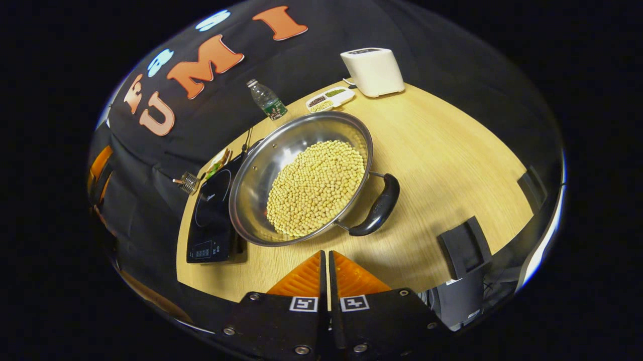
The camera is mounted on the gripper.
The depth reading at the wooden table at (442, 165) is 0.19 metres.
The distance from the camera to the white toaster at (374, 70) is 0.27 metres.
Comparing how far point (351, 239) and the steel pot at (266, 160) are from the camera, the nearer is point (351, 239).
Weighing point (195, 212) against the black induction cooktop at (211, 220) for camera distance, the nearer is the black induction cooktop at (211, 220).
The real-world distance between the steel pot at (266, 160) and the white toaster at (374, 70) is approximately 0.35 metres.
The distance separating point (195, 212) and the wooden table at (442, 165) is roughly 0.65 metres.
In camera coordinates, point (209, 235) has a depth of 0.29 metres.
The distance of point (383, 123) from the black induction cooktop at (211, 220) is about 0.47 metres.
